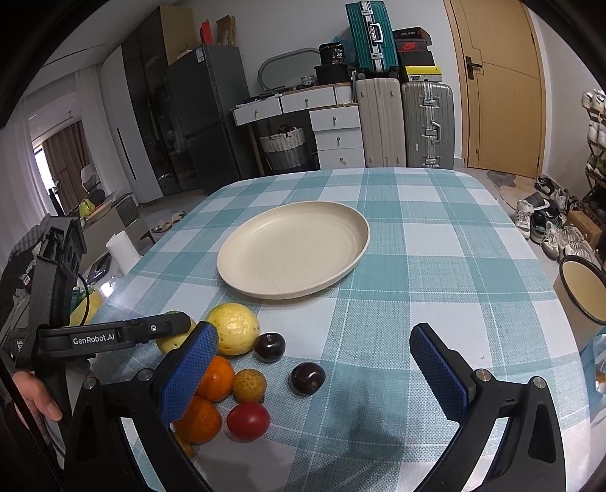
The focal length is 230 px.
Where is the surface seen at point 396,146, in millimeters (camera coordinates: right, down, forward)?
(560, -791, 1376)

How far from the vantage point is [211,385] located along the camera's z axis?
0.482 feet

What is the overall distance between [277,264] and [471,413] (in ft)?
0.865

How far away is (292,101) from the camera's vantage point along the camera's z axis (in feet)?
4.467

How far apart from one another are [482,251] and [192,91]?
7.387ft

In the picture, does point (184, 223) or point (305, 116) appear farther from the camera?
point (305, 116)

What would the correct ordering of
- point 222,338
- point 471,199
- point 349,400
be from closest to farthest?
point 349,400 → point 222,338 → point 471,199

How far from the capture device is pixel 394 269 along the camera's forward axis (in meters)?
0.250

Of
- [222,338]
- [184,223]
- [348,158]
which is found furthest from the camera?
[348,158]

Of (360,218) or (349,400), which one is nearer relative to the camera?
(349,400)

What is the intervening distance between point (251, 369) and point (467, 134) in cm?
225.5

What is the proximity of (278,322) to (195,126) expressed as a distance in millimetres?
2163

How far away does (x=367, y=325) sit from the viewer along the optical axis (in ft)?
0.661

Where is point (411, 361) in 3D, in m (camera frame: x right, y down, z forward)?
(0.079, 0.080, 0.164)

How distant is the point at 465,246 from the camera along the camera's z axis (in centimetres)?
25.5

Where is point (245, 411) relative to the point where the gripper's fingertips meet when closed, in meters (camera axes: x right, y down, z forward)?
(-0.048, 0.066, 0.002)

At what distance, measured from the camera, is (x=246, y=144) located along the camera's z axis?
182.4cm

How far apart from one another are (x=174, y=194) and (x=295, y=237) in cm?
280.1

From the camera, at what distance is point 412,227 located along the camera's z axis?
1.004 feet

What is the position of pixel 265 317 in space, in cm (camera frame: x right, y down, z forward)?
(-5.0, 5.6, 23.0)

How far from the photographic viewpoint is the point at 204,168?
6.270ft

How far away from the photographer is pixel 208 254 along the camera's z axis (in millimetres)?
346

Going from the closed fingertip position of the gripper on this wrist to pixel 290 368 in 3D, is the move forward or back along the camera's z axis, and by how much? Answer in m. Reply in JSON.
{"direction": "forward", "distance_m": 0.052}

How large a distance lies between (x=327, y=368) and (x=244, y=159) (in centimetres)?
206.0

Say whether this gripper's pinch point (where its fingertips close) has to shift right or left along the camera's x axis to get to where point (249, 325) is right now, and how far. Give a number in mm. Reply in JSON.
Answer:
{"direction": "left", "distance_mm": 55}

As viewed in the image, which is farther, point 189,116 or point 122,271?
point 189,116

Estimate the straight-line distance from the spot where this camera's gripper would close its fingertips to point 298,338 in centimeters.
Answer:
8.3
